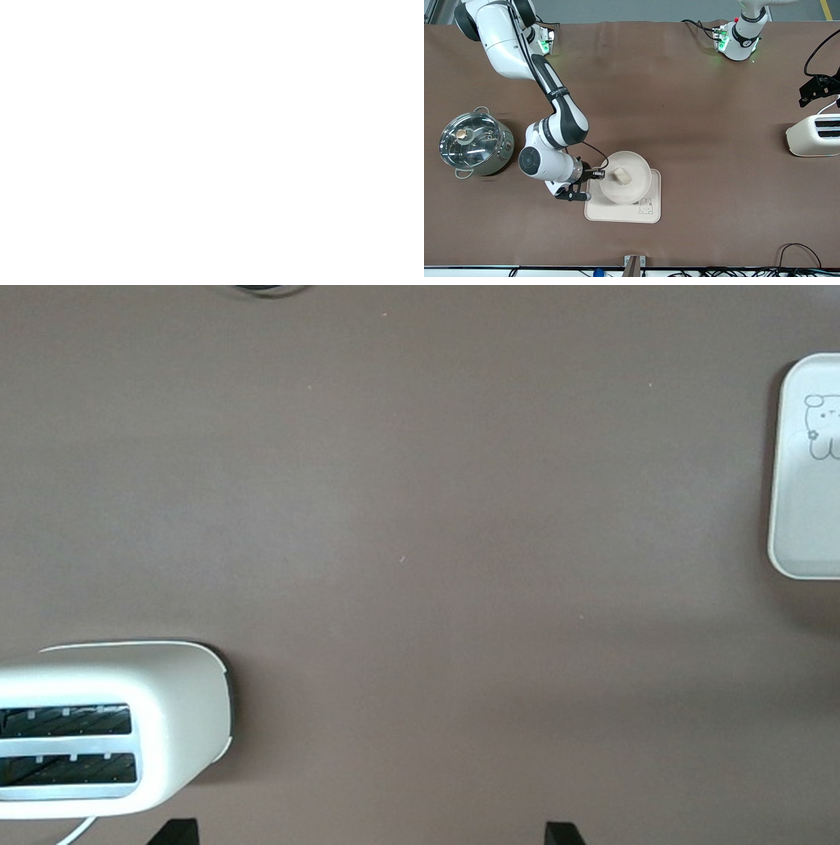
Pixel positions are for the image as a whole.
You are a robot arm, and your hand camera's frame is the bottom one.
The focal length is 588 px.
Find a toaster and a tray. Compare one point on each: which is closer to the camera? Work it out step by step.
Toaster: at (73, 750), depth: about 50.1 cm
Tray: at (826, 493), depth: about 59.2 cm
Depths: 50.1 < 59.2
Closer to the camera: toaster
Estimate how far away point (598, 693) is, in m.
0.623
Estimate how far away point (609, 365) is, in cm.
58.9
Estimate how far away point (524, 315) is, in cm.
58.6
